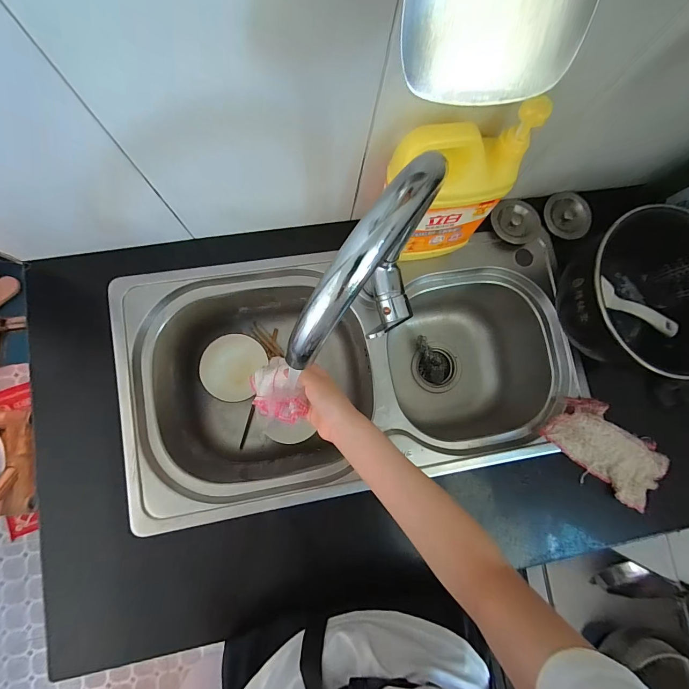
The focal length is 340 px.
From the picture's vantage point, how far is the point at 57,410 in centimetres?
50.0

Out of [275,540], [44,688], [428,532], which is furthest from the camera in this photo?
[44,688]

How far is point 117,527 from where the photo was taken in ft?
1.69

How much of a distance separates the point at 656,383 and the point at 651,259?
0.20 meters

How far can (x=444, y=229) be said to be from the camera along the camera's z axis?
1.512ft

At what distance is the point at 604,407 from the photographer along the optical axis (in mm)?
528

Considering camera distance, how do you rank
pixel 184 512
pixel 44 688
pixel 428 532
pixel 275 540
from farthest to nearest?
pixel 44 688
pixel 275 540
pixel 184 512
pixel 428 532

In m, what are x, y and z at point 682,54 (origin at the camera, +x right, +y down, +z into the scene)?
(0.341, -0.293, 0.345)

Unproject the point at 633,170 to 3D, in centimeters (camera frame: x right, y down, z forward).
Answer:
(45.5, -27.3, 53.7)

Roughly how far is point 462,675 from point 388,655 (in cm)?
8.2

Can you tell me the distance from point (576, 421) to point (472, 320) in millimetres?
273

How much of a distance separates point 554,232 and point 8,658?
192.6 centimetres

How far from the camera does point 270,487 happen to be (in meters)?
0.52

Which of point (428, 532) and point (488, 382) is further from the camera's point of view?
point (488, 382)

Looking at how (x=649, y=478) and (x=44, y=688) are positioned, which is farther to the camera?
(x=44, y=688)

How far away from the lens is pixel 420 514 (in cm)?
35.3

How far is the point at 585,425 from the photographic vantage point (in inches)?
20.74

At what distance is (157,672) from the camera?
3.679ft

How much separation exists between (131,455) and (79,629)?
0.771 feet

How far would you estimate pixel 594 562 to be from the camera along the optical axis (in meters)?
1.09

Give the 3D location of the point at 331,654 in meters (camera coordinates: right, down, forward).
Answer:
(-0.013, 0.318, 0.350)

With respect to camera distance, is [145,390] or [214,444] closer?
[145,390]

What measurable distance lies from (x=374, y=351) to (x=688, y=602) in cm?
80.4
